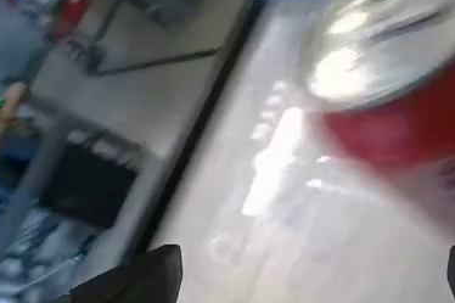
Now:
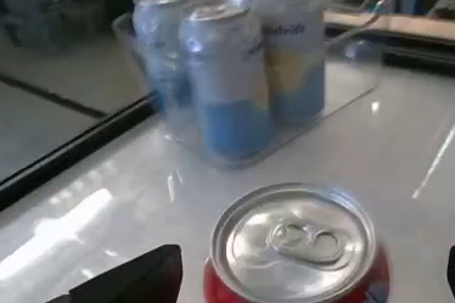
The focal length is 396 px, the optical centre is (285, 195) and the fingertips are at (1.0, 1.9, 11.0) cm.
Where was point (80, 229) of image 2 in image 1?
[295, 148]
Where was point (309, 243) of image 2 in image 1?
[403, 3]
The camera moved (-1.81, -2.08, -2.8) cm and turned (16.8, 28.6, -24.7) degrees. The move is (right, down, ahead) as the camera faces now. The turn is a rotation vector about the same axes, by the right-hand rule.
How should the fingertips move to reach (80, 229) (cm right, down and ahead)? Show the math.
In image 1: (295, 148)
Lens distortion: small
With the camera's turn undone = (295, 148) rotated by (-16.8, -28.6, 24.7) degrees = (82, 228)
Shift in x = 82 − 80 = 2 px, too small to triangulate
Depth by eye ≈ 31.3 cm
Right of the camera = (x − centre x) × depth ÷ focal length = (80 − 285) × 31.3 ÷ 396 = -16.2 cm
Down from the camera = (y − centre y) × depth ÷ focal length = (229 − 195) × 31.3 ÷ 396 = 2.7 cm
Offset = (right, down, depth) − fingertips = (-16.2, 2.7, 31.3) − (1.0, 1.9, 11.0) = (-17.2, 0.8, 20.3) cm
Would closing now pinch that exact spot? no
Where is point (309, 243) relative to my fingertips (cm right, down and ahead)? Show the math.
In image 1: (403, 3)
Lens distortion: small
With the camera's turn undone = (403, 3) rotated by (-16.8, -28.6, 24.7) degrees = (242, 154)
Shift in y = 154 − 243 = -89 px
Pixels from centre = 154 − 195 = -41 px
Depth = (focal length × move down − pixels from centre × move ahead) ÷ shift = (396 × (-2.08) − (-41) × (-2.8)) ÷ (-89) = (-823.68 − 114.8) ÷ (-89) = -938.48 ÷ (-89) = 10.5 cm
Right of the camera = (x − centre x) × depth ÷ focal length = (309 − 285) × 10.5 ÷ 396 = 0.6 cm
Down from the camera = (y − centre y) × depth ÷ focal length = (243 − 195) × 10.5 ÷ 396 = 1.3 cm
Offset = (right, down, depth) − fingertips = (0.6, 1.3, 10.5) − (1.0, 1.9, 11.0) = (-0.4, -0.6, -0.5) cm
Would closing now pinch that exact spot? yes
